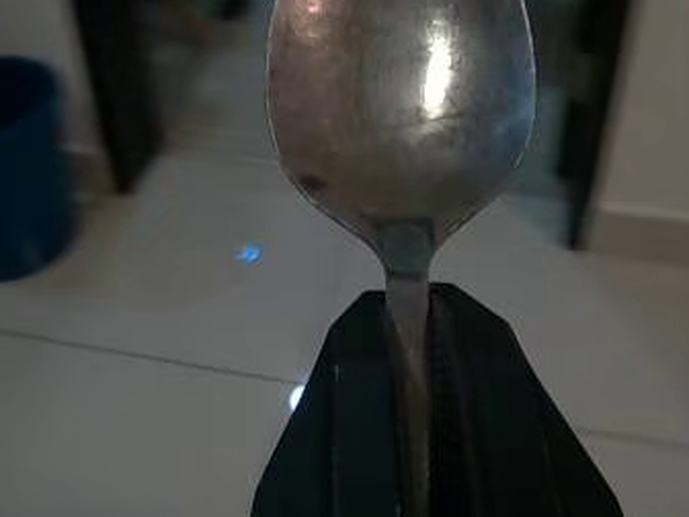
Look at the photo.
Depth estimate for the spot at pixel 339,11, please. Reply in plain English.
The spot at pixel 339,11 appears at a camera distance of 12cm.
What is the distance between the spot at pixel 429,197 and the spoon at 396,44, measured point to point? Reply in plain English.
Measured in 3D, the distance from the spot at pixel 429,197 to the spoon at 396,44 is 2cm.
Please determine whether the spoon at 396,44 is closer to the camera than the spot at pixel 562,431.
No.
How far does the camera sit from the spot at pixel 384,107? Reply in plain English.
From the lens, the spot at pixel 384,107 is about 11cm away.
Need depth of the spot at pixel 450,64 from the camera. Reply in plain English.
Relative to the camera, the spot at pixel 450,64 sits at a depth of 12cm.
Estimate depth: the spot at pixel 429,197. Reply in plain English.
The distance between the lens and the spot at pixel 429,197 is 12cm.
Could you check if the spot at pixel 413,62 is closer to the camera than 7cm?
No.
